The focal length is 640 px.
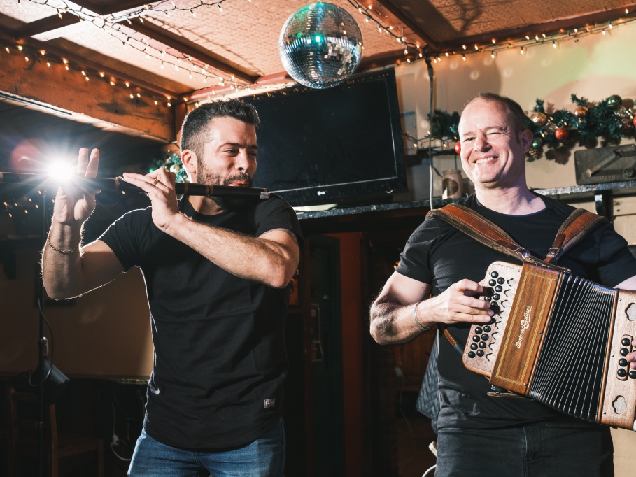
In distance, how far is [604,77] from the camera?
11.7ft

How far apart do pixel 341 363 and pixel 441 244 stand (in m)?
3.68

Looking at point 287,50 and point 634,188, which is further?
point 634,188

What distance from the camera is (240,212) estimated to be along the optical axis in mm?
2149

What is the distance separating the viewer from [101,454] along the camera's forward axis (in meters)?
4.72

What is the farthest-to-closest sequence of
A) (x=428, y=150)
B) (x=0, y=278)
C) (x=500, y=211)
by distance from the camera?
(x=0, y=278) > (x=428, y=150) > (x=500, y=211)

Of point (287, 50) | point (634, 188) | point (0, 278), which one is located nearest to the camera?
point (287, 50)

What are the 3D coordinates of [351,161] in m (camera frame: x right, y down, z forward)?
(0.21, -0.47, 3.92)

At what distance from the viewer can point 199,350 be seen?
1916 millimetres

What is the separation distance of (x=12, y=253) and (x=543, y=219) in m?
5.18

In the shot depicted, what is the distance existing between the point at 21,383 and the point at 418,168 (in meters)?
3.37

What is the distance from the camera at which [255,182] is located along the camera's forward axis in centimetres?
434

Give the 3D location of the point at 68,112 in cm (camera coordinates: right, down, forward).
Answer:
(-157, -79, 407)

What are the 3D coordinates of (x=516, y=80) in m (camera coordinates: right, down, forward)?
(1.17, -0.93, 3.78)

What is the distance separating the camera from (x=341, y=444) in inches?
214

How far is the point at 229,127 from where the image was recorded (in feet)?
7.04

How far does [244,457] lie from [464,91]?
9.14 feet

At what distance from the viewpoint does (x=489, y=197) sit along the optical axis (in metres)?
2.12

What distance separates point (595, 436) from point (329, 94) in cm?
268

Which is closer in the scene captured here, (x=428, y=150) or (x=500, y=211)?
(x=500, y=211)

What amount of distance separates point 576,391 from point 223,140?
1313 mm

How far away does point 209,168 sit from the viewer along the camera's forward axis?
216 centimetres

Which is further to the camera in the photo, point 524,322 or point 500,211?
point 500,211
